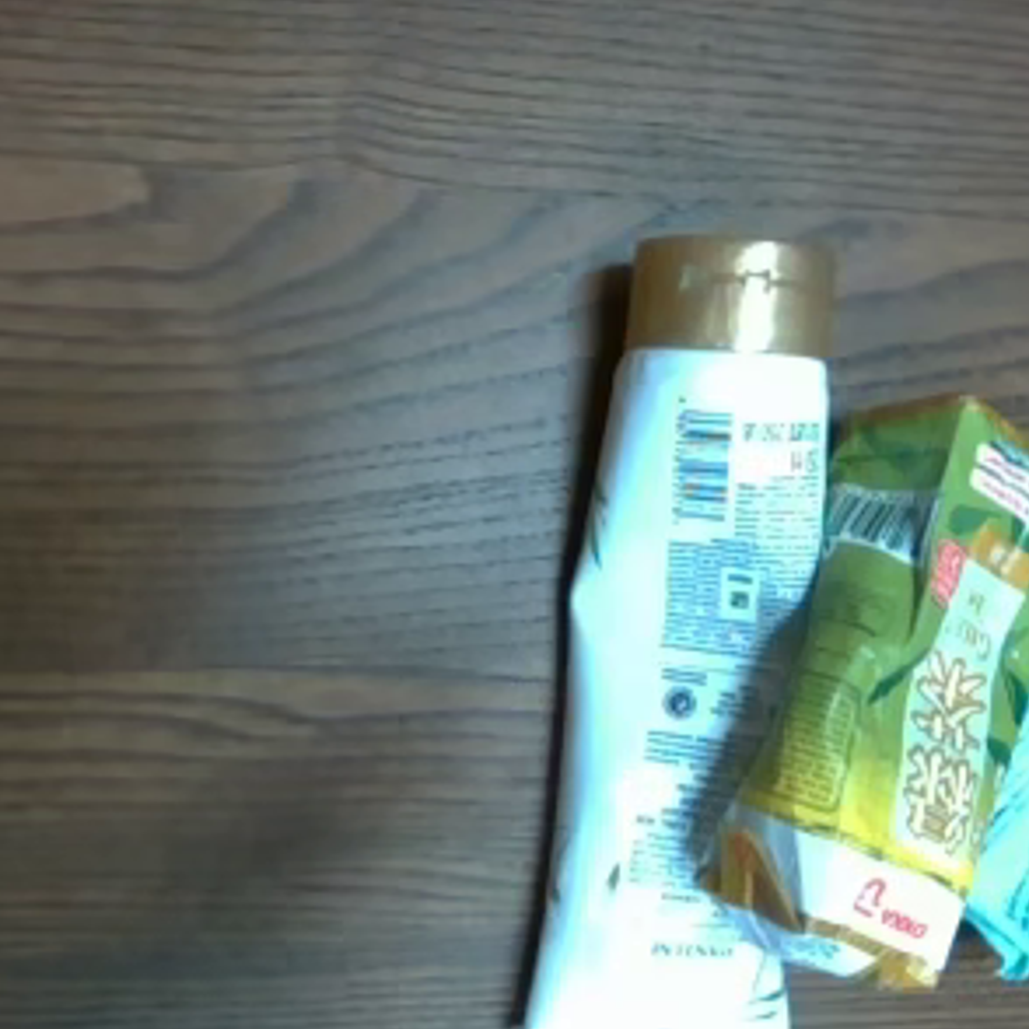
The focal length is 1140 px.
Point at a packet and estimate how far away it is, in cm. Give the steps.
Position in the image: (866, 799)
Edge pixels: (816, 965), (981, 404)
Size in the image = √((981 − 816)² + (965 − 404)²) = 585 px
True size ≈ 13.1 cm
Depth = focal length × true size ÷ size in the image = 1140 × 13.1 ÷ 585 = 25.5 cm
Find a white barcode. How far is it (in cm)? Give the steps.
Position in the image: (880, 519)
Edge pixels: (827, 505), (926, 529)
Size in the image = √((926 − 827)² + (529 − 505)²) = 102 px
True size ≈ 2.3 cm
Depth = focal length × true size ÷ size in the image = 1140 × 2.3 ÷ 102 = 25.7 cm
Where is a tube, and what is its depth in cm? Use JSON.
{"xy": [656, 995], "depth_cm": 28.6}
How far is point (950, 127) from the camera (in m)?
0.302
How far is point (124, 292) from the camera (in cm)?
27.2
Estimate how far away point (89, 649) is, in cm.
27.8
